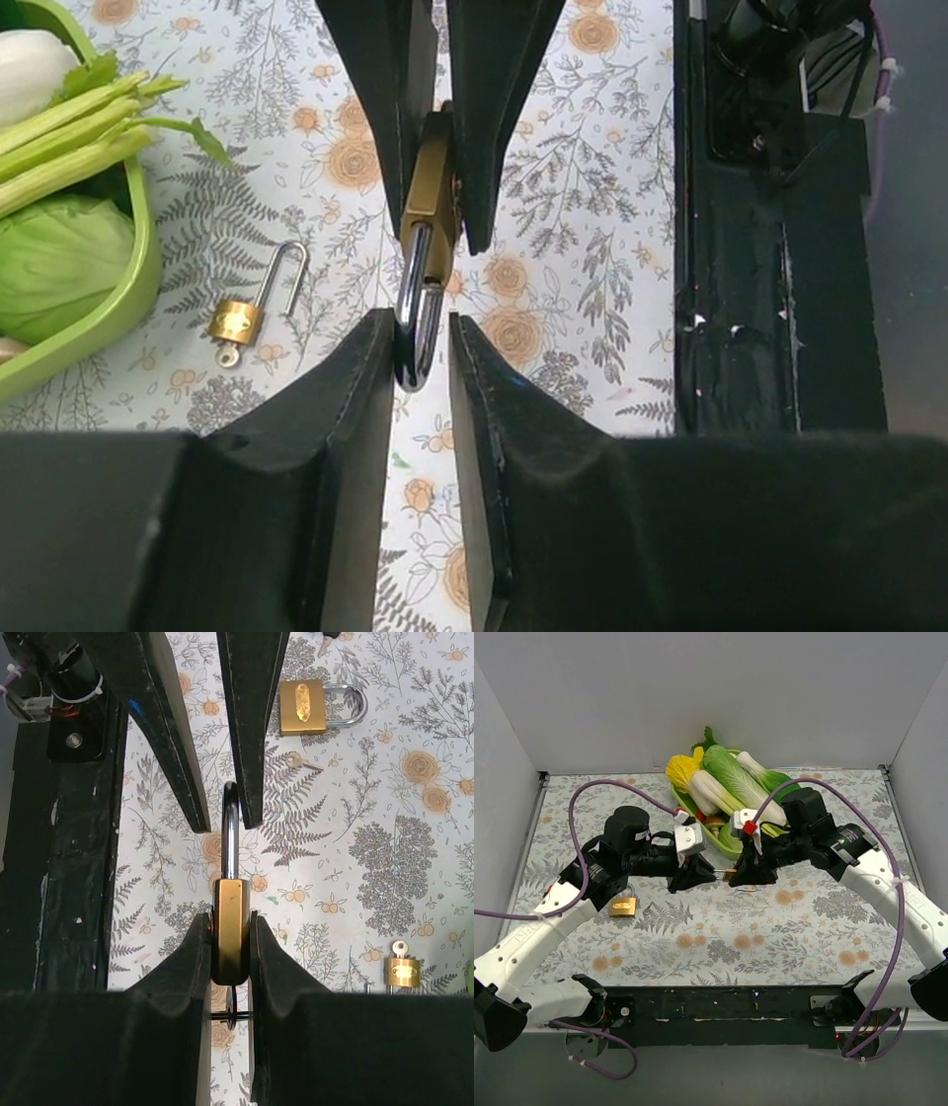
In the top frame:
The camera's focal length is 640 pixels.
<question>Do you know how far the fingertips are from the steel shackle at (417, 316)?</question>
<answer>approx. 0.012 metres</answer>
